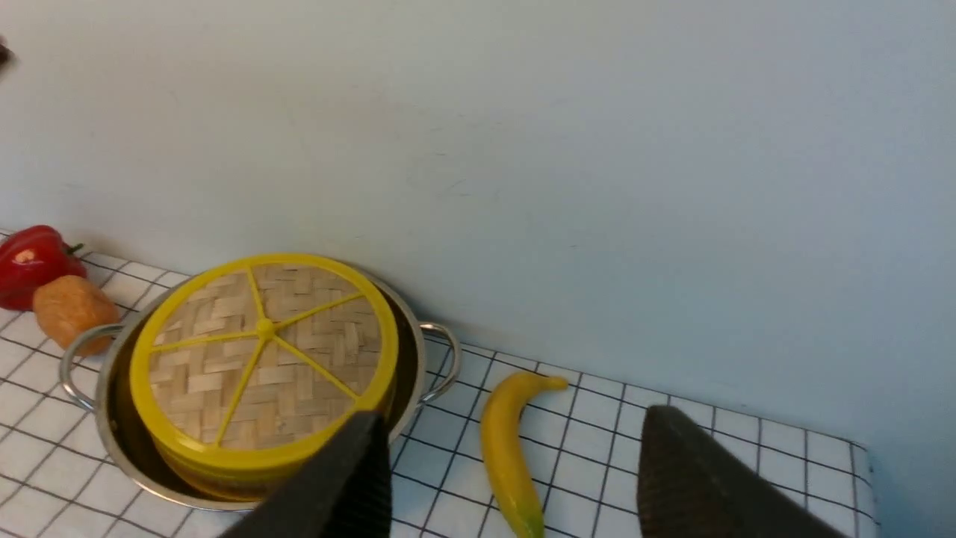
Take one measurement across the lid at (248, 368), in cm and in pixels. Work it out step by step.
Physical size ~ 22.3 cm
Endpoints: (154, 435), (371, 282)
Size in pixels = sqrt((371 - 154)**2 + (435 - 282)**2) = 266 px
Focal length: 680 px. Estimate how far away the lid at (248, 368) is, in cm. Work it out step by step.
Distance from the camera = focal length * physical size / size in pixels = 680 * 22.3 / 266 = 57.0 cm
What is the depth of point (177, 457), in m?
0.540
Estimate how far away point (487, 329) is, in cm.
72.6
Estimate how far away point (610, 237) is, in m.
0.603
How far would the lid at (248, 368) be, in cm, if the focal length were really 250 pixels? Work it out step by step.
Distance from the camera = focal length * physical size / size in pixels = 250 * 22.3 / 266 = 21.0 cm
